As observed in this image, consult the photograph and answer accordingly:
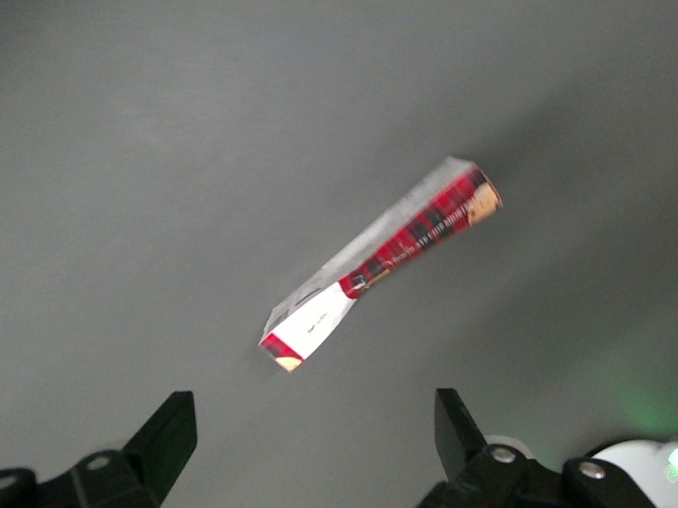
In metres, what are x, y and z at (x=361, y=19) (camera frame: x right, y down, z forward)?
(0.017, -0.208, 0.353)

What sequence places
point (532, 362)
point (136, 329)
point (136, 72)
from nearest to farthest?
1. point (136, 72)
2. point (136, 329)
3. point (532, 362)

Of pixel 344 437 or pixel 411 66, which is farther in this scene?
pixel 344 437

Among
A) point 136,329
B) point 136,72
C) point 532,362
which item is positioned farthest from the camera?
point 532,362

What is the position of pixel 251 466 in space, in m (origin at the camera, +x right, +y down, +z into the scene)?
(-0.110, 0.252, 0.497)

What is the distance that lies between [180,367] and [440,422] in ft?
1.249

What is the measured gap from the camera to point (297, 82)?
0.366 meters

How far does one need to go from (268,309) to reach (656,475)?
0.506 metres

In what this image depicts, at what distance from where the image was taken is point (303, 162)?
0.390 meters

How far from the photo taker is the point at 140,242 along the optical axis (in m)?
0.404

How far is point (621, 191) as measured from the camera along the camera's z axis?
16.32 inches

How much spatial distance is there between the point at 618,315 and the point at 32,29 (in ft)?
2.090

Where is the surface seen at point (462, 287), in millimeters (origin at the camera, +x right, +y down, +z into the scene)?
(131, 30, 446)

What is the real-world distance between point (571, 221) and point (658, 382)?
0.241 metres

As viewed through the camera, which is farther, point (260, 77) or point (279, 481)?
point (279, 481)

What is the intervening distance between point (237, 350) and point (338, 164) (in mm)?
227

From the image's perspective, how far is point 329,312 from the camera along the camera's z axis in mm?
339

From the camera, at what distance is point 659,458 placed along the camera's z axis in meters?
0.516

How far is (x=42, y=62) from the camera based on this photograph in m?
0.352

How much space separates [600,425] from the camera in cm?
50.3

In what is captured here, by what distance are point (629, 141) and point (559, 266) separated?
138 millimetres

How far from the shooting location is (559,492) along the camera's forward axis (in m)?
0.096

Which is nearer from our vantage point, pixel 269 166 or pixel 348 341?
pixel 269 166
